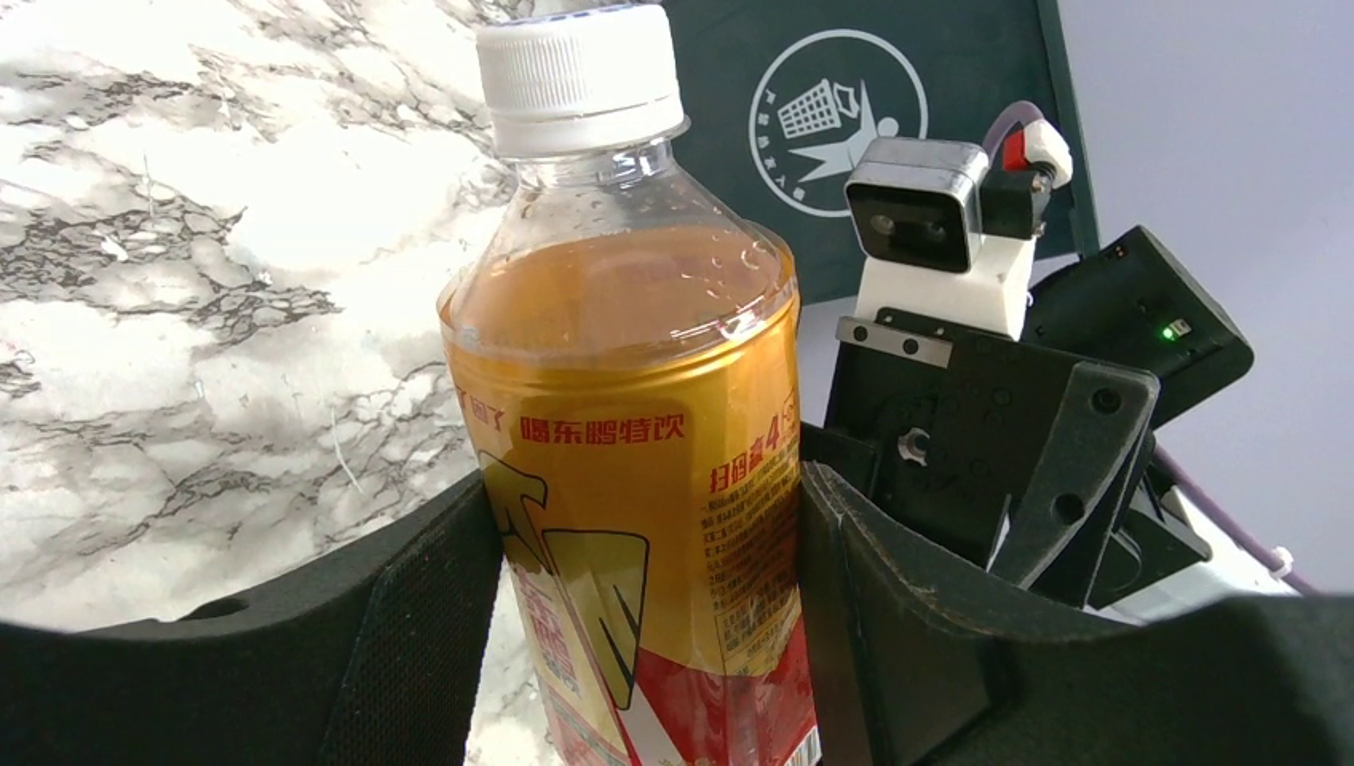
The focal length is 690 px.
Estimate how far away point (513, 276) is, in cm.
11.1
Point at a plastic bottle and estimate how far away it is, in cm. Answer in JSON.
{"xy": [639, 415], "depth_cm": 10.4}
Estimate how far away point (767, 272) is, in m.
0.12
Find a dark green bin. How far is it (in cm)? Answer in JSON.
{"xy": [958, 64], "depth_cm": 46.0}
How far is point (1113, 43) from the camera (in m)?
0.67
